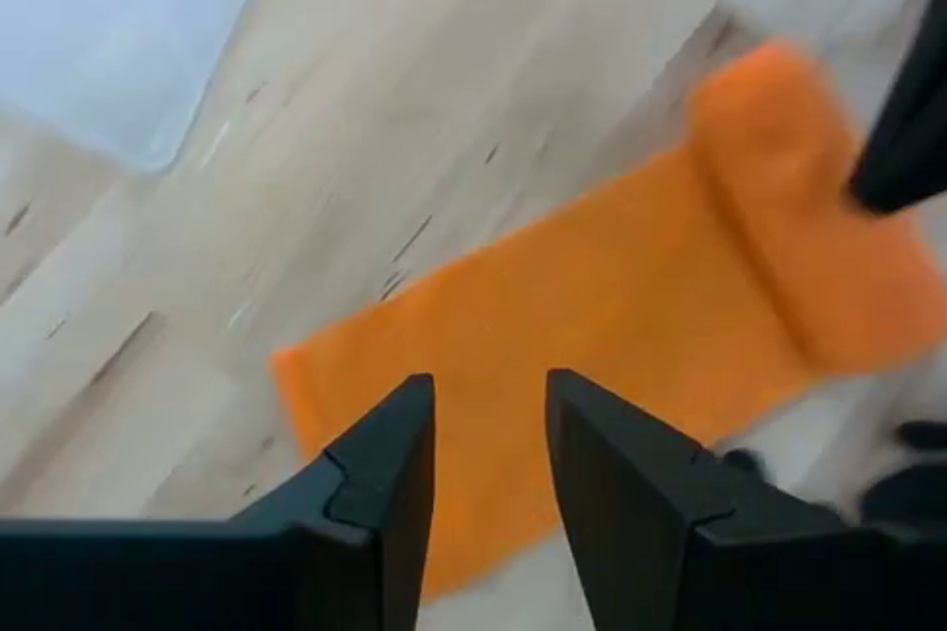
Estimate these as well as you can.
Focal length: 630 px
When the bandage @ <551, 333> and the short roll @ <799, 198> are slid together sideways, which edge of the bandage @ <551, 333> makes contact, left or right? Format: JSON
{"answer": "right"}

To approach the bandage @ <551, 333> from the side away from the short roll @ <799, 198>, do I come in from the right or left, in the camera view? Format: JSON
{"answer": "left"}

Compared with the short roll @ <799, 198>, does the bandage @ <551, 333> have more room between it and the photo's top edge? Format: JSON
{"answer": "yes"}

